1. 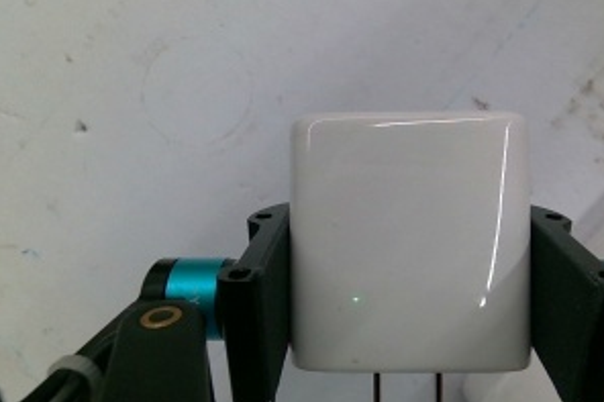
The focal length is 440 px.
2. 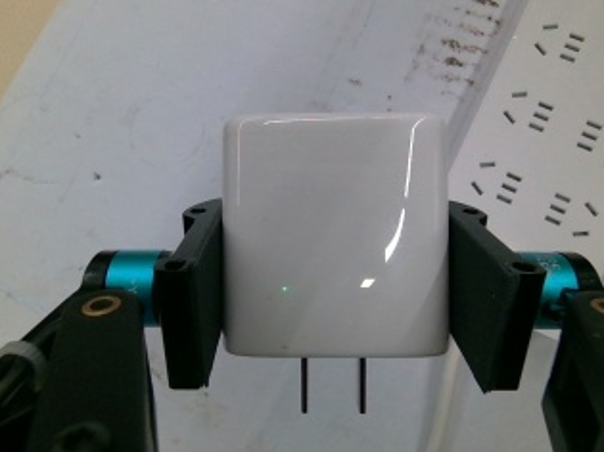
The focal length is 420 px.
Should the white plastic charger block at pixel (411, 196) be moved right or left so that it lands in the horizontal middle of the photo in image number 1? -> left
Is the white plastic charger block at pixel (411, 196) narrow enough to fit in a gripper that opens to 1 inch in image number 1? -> no
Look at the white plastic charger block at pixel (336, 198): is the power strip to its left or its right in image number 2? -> right
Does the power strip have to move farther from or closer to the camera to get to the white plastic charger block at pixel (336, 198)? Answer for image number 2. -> closer
